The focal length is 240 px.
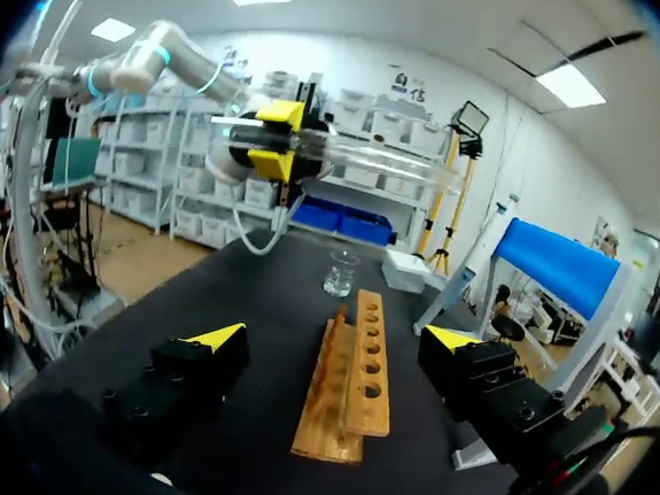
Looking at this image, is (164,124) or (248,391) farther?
(164,124)

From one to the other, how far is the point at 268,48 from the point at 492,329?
3.839 m

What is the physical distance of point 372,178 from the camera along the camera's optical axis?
1.768 metres

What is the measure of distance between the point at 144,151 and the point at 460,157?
3970 mm

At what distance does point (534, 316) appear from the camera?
6.514 ft

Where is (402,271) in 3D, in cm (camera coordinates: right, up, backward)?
(18.4, -6.2, -59.6)

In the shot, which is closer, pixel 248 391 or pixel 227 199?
pixel 248 391

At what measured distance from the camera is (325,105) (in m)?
2.156

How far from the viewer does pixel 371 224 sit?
1846 mm

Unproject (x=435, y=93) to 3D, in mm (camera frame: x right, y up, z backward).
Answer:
(1096, 1607, -1982)

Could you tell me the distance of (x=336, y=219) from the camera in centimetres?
190.8

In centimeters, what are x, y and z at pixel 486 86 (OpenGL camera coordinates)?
(174.8, 180.6, -184.6)

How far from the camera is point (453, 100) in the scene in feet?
6.469

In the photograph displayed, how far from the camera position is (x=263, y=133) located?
0.460 feet

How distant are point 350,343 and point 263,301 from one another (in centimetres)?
17.5

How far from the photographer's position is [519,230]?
28.5 centimetres

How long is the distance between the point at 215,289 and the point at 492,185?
9.041 ft

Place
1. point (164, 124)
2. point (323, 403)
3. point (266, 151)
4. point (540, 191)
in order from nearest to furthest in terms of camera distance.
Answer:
point (266, 151) → point (323, 403) → point (164, 124) → point (540, 191)

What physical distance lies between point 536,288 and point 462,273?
3097mm

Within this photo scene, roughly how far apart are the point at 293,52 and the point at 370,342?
2.879 metres

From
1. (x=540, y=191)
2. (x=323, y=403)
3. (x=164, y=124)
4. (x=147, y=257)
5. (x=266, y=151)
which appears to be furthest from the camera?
(x=540, y=191)

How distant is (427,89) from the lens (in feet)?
6.492

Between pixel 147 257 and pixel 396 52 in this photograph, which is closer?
pixel 147 257
